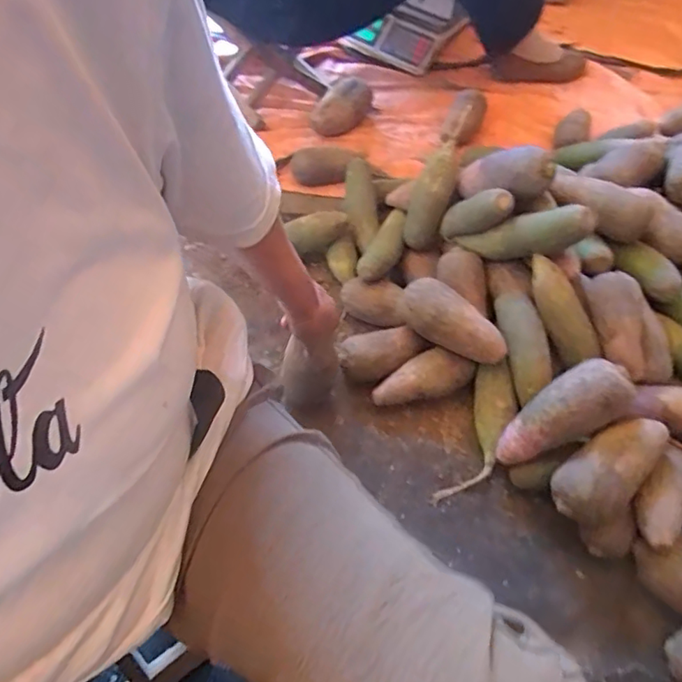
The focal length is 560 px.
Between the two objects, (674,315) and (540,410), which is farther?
(674,315)

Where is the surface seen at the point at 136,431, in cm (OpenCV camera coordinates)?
(-9.6, 4.3, 26.2)

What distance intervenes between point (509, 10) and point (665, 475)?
2.816 feet

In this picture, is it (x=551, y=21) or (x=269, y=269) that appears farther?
(x=551, y=21)

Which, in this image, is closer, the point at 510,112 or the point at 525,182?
the point at 525,182

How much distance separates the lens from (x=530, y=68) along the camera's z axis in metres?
1.241

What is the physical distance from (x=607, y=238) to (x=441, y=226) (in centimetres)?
24.8

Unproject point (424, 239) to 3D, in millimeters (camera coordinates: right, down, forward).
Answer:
(137, -168, 918)

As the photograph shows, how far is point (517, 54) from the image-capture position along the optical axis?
1243 millimetres

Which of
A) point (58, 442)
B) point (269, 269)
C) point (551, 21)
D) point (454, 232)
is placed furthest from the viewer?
point (551, 21)

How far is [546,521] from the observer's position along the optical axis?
0.738 m

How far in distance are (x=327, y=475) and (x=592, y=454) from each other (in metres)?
0.447

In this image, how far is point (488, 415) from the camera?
79.6 cm

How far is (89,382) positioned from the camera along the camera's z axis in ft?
0.781

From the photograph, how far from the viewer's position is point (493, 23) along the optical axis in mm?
1086

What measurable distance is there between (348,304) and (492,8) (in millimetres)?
648

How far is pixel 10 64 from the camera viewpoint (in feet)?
0.576

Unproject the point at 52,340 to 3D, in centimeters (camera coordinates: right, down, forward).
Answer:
(-11.5, 0.0, 22.2)

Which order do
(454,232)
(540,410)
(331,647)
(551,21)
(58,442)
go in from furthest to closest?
(551,21), (454,232), (540,410), (331,647), (58,442)

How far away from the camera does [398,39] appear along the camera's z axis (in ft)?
4.056

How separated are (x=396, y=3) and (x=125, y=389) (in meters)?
1.187

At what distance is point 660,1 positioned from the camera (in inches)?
56.38

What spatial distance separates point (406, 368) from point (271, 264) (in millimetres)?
346
